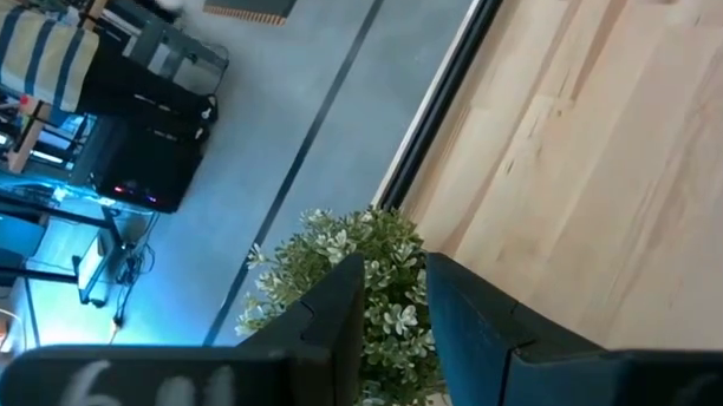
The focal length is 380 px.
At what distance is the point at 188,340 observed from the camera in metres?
2.205

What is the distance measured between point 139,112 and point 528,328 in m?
2.863

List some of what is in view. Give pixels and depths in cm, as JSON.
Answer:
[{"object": "potted plant", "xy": [395, 306], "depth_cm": 23.5}]

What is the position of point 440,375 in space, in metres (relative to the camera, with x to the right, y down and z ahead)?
(0.050, 0.111, 0.242)

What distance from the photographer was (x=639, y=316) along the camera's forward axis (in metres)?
0.309

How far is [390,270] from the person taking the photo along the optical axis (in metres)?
0.243

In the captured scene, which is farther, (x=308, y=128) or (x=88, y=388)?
(x=308, y=128)

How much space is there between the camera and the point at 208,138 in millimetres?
2792

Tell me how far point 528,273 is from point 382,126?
1.446 metres

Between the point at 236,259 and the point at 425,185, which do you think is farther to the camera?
the point at 236,259

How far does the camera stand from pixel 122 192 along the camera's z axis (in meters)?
2.566

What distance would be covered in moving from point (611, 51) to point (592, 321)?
271 millimetres

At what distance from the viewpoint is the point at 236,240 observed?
7.238 feet

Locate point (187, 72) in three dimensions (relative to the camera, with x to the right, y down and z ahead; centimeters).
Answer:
(-144.6, -108.3, 317.6)

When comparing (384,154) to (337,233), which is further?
(384,154)

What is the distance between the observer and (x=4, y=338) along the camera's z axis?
14.401 ft

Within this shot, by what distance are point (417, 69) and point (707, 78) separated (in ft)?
4.857

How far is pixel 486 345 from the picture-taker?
0.068 meters
